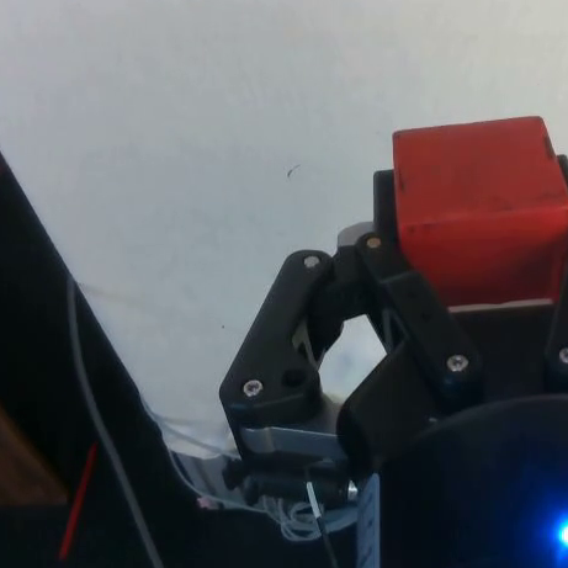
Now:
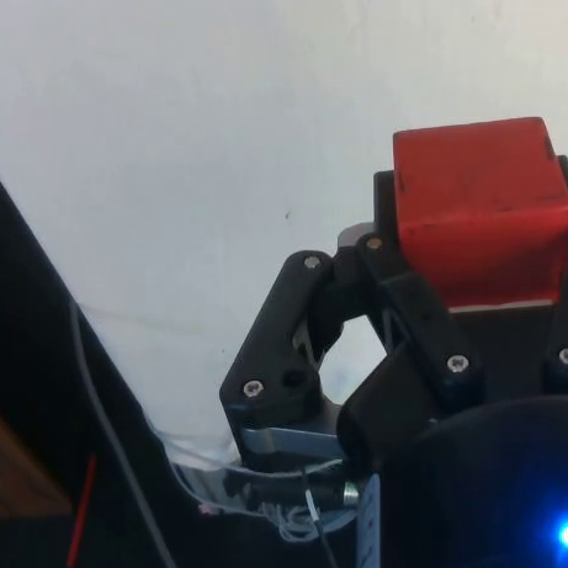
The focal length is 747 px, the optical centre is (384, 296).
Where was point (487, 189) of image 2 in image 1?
moved
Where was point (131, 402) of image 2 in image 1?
[127, 383]
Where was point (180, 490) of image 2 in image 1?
[178, 482]
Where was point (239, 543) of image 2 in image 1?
[239, 541]
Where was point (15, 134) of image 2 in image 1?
[2, 77]
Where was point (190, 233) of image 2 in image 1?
[186, 193]
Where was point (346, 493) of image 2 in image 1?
[351, 489]
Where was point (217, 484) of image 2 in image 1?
[216, 475]
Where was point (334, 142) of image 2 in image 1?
[339, 91]
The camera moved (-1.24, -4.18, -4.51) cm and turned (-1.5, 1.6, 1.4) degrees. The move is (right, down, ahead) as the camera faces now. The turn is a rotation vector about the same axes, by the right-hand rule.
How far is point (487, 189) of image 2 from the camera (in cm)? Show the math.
Match in image 1: it moved, so can't triangulate
Depth: about 18.3 cm
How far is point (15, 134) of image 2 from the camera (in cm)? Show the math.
Match in image 1: (2, 77)
Lens distortion: small
Corrected for the turn = (2, 77) rotated by (1.5, -1.6, -1.4) degrees = (-34, 62)
Parallax in y = 62 - 134 = -72 px
Pixels from centre = 62 - 296 = -234 px
Depth = (focal length * move down - pixels from centre * move ahead) / parallax = (747 * (-4.18) - (-234) * (-4.51)) / (-72) = (-3122.46 - 1055.34) / (-72) = -4177.8 / (-72) = 58.0 cm
